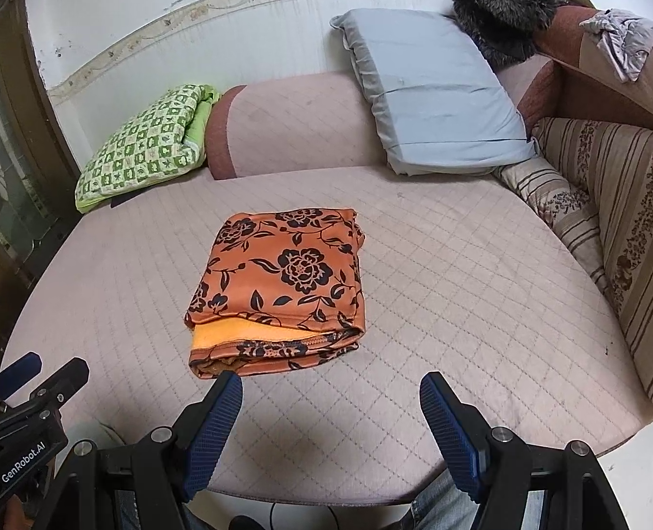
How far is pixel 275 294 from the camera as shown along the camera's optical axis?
0.364m

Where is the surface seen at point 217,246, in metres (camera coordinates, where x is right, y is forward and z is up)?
(-0.164, 0.427, 0.030)

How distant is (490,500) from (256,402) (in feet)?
1.027

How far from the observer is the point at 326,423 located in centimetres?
29.0

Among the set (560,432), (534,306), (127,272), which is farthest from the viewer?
(127,272)

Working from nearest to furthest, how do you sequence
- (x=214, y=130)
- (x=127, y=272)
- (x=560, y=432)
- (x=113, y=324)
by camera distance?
(x=560, y=432)
(x=113, y=324)
(x=127, y=272)
(x=214, y=130)

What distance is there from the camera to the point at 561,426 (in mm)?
225

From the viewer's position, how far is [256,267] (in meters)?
0.388

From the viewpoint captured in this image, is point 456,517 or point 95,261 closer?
point 456,517

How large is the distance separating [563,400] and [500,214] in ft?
1.186

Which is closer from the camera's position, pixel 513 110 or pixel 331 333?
pixel 331 333

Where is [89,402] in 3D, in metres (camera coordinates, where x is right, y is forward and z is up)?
(-0.384, 0.325, -0.210)

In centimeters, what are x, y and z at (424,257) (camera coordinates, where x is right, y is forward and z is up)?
(15.3, 44.7, 1.2)

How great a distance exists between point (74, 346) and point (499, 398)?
0.701 m

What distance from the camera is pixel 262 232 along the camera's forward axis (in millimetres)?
430

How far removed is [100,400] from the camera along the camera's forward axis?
0.327 metres

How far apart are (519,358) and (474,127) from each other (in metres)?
0.474

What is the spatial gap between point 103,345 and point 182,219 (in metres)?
0.328

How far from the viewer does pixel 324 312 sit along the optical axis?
1.125 ft

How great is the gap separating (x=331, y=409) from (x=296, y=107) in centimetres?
66.3

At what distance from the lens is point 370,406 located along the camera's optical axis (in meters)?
0.297

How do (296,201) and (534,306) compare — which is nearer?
(534,306)

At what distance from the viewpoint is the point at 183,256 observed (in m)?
0.523
